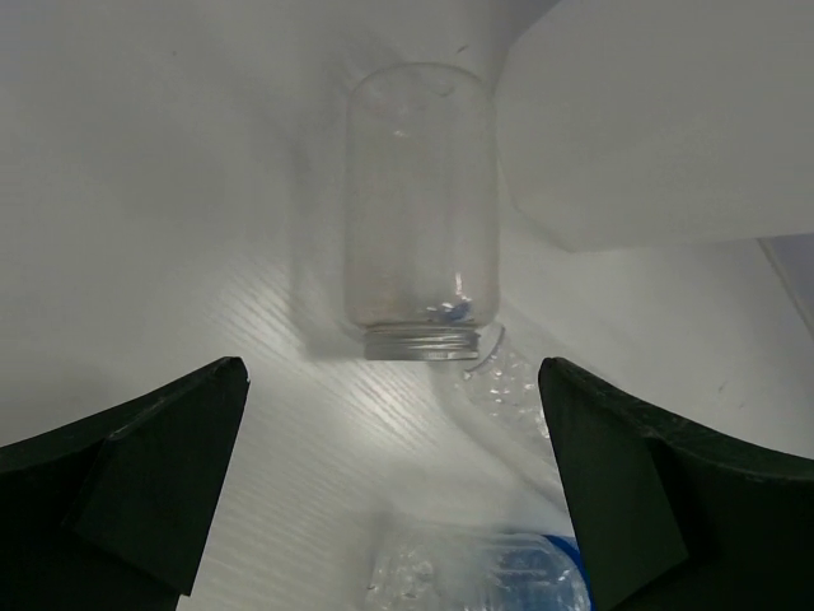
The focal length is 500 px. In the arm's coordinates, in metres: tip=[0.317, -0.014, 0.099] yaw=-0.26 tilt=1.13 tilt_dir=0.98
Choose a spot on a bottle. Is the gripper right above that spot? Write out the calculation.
Bottle: at (422, 289)
Where the gripper would land: (278, 372)
Error right in the picture ≈ 0.041 m
Error up in the picture ≈ 0.034 m
Picture right, in the arm's axes = (cos(yaw), sin(yaw)) = (cos(-0.26), sin(-0.26)) = (0.966, -0.257)
Picture up, in the arm's axes = (-sin(yaw), cos(yaw)) = (0.257, 0.966)
Move = error right * picture right + error up * picture up = 0.041 * (0.966, -0.257) + 0.034 * (0.257, 0.966) = (0.048, 0.022) m
New position = tip + move = (0.317, -0.014) + (0.048, 0.022) = (0.365, 0.008) m
Length of the move = sqrt(0.048^2 + 0.022^2) = 0.053 m
Lined up (within 0.02 m)? 0.053 >= 0.02, so no
